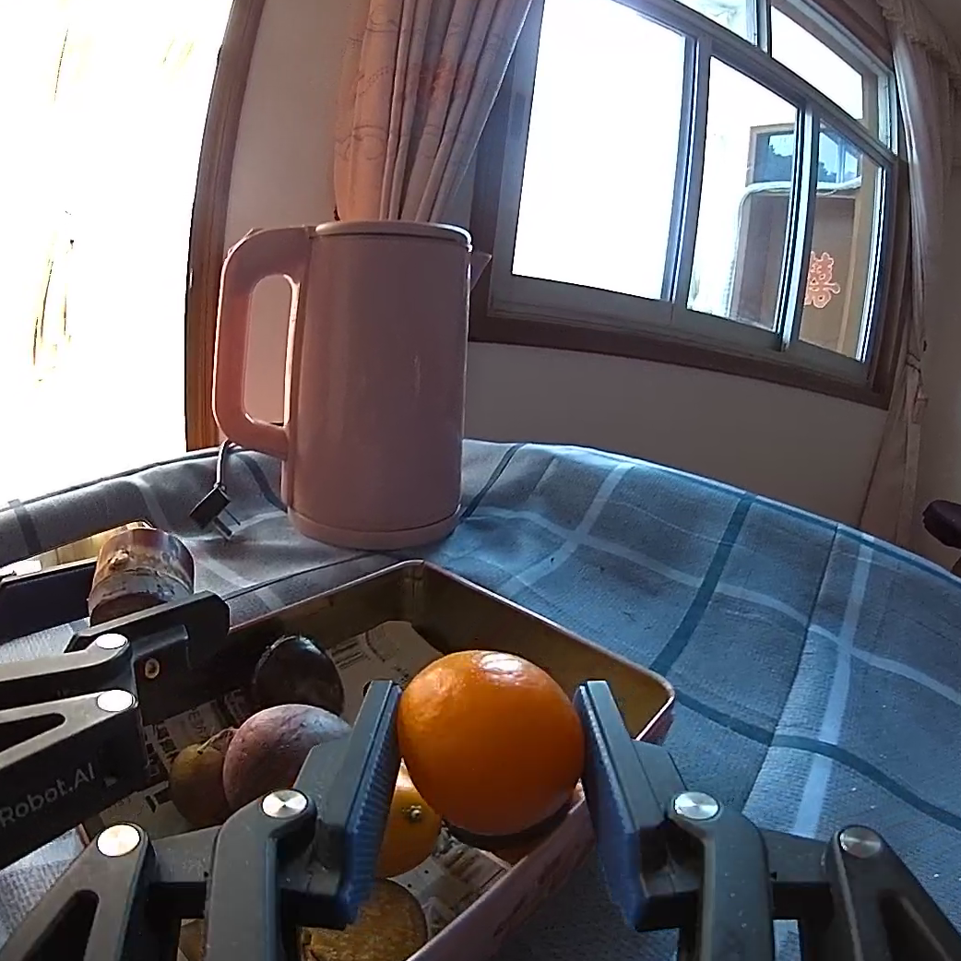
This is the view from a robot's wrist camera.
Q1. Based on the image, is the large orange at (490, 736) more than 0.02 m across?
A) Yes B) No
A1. A

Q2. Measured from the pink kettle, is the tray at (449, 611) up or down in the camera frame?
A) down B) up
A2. A

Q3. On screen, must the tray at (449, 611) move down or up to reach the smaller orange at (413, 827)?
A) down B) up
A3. A

